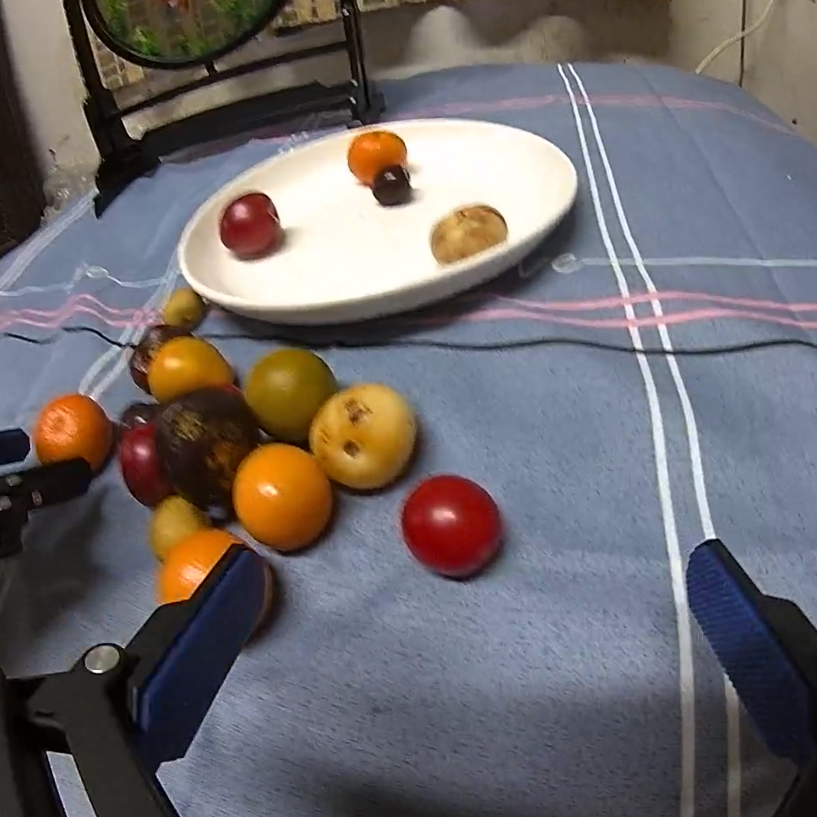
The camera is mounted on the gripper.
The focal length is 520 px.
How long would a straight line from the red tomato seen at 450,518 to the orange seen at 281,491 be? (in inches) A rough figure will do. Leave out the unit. 2
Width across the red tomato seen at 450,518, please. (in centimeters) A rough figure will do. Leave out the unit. 3
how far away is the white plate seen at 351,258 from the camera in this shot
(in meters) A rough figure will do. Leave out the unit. 0.29
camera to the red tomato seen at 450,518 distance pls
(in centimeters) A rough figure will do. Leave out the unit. 15
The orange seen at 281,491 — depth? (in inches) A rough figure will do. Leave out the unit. 6
